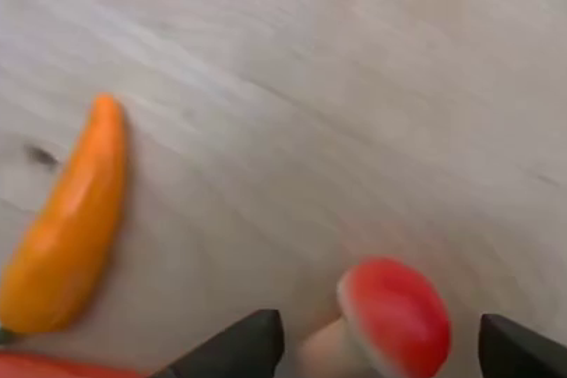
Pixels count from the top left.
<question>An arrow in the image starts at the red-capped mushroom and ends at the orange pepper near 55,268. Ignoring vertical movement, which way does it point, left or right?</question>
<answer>left</answer>
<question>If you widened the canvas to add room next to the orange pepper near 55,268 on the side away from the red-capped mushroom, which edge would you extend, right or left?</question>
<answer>left</answer>
